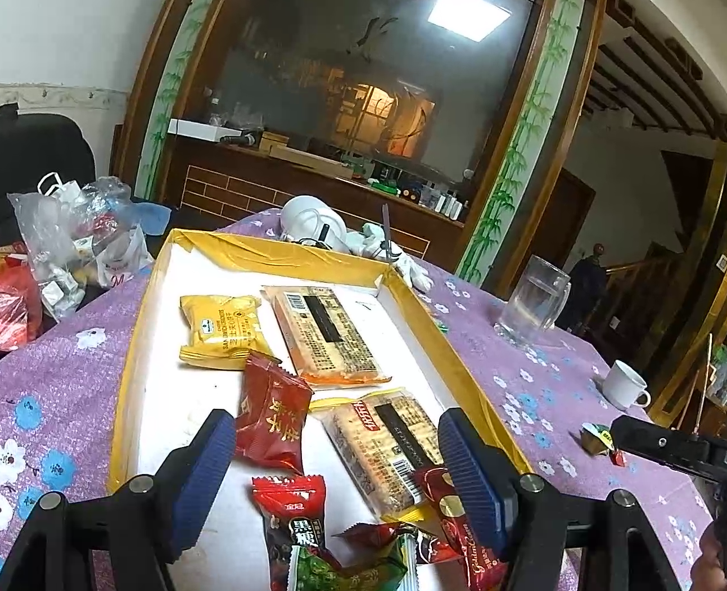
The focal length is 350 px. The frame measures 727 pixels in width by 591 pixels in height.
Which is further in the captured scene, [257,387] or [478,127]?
[478,127]

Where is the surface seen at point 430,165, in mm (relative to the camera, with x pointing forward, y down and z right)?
(1357, -542, 283)

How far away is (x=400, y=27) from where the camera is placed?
1109 millimetres

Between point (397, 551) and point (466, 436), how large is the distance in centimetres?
7.7

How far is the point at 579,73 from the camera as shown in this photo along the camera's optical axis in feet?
3.491

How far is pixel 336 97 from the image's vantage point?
4.119ft

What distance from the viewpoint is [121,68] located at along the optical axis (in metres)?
1.070

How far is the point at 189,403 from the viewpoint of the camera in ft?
0.595

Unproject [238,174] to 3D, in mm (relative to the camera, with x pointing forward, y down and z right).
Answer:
(1170, -457, -452)

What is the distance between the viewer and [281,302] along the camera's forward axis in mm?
278

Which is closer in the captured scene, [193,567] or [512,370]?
[193,567]

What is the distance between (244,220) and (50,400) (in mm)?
441

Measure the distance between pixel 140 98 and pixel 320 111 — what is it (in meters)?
0.794

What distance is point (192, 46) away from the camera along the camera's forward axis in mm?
1049

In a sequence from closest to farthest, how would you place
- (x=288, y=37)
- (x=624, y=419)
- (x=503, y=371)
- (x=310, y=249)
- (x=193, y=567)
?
(x=193, y=567)
(x=624, y=419)
(x=310, y=249)
(x=503, y=371)
(x=288, y=37)

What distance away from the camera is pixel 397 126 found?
4.257 ft

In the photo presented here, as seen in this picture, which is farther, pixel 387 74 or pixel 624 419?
pixel 387 74

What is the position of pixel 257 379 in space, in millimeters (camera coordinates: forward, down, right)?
(193, 49, -62)

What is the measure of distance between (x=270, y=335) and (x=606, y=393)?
0.603 meters

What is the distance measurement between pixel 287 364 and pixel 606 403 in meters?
0.573

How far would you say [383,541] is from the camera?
129 millimetres

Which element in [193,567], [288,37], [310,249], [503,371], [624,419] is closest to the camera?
[193,567]

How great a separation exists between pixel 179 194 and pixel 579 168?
4873 millimetres
